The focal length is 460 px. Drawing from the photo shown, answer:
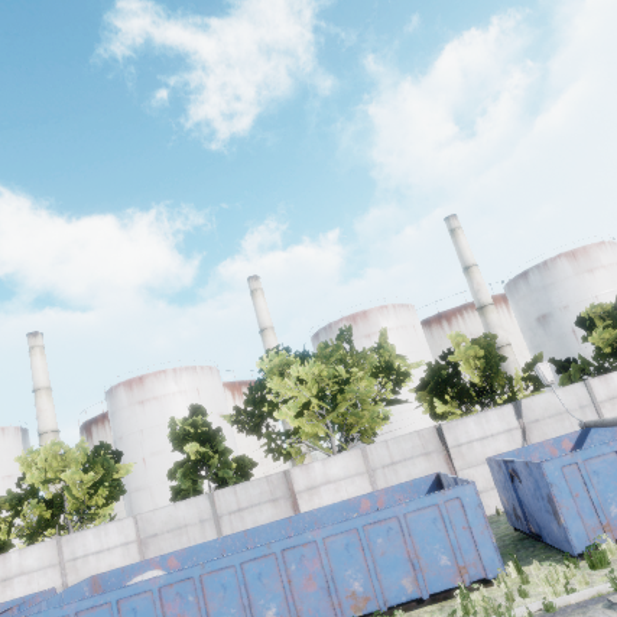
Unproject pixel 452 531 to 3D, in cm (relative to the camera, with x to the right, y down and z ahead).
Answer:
(335, 520, 1022)

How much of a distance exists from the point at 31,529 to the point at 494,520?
61.0 feet

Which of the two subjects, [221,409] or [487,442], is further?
[221,409]

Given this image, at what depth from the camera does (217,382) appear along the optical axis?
5455cm

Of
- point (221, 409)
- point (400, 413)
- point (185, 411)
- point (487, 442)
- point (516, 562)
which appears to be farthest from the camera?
point (221, 409)

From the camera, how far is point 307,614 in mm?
10013

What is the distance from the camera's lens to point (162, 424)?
4828cm

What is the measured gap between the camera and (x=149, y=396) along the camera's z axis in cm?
4918

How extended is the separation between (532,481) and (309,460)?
38.7 m

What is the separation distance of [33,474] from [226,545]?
1148cm

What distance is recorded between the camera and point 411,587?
9.99m

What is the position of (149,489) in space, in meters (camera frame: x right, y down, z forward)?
(-16.09, 18.66, 46.48)

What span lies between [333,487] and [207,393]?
36909 mm

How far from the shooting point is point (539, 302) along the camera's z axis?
51481 millimetres

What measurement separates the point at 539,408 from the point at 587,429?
3.00 m

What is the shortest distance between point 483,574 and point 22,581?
17121mm

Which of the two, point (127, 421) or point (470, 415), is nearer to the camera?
point (470, 415)

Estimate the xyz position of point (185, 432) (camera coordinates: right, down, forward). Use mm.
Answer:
(-6281, 6546, 23655)

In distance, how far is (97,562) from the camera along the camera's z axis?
17.2 m

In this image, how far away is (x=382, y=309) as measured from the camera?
50.1 meters

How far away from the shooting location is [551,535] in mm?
10784

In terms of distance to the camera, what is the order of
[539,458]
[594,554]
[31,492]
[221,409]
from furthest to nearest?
[221,409] > [31,492] > [539,458] > [594,554]

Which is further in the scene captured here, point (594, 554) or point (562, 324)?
point (562, 324)
